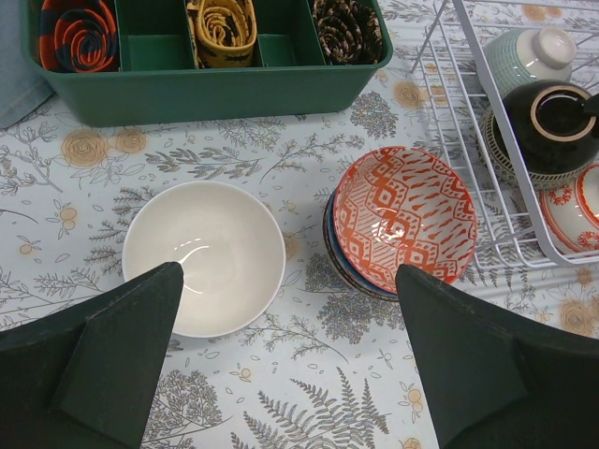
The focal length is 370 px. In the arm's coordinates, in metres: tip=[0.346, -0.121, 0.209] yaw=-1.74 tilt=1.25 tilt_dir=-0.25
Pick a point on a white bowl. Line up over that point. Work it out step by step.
White bowl: pixel (203, 257)
Spot straight below the gripper: (248, 313)
Gap right in the picture ≈ -0.036 m
Gap up in the picture ≈ 0.053 m
Picture right, in the arm's axes = (cos(yaw), sin(yaw)) = (cos(-1.74), sin(-1.74)) = (-0.168, -0.986)
Picture up, in the arm's axes = (-sin(yaw), cos(yaw)) = (0.986, -0.168)
Move = gap right × picture right + gap up × picture up = -0.036 × (-0.168, -0.986) + 0.053 × (0.986, -0.168) = (0.058, 0.027) m
Goal = tip + move = (0.346, -0.121) + (0.058, 0.027) = (0.404, -0.094) m
Distance to move = √(0.058² + 0.027²) = 0.064 m
Lined up to begin with (within 0.02 m)? 0.064 ≥ 0.02, so no
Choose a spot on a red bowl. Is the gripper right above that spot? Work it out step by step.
Red bowl: pixel (403, 218)
Spot straight below the gripper: (248, 313)
Gap right in the picture ≈ 0.134 m
Gap up in the picture ≈ 0.089 m
Picture right, in the arm's axes = (cos(yaw), sin(yaw)) = (cos(-1.74), sin(-1.74)) = (-0.168, -0.986)
Picture up, in the arm's axes = (-sin(yaw), cos(yaw)) = (0.986, -0.168)
Move = gap right × picture right + gap up × picture up = 0.134 × (-0.168, -0.986) + 0.089 × (0.986, -0.168) = (0.065, -0.147) m
Goal = tip + move = (0.346, -0.121) + (0.065, -0.147) = (0.411, -0.268) m
Distance to move = √(0.065² + (-0.147)²) = 0.161 m
Lined up (within 0.02 m)? 0.161 ≥ 0.02, so no
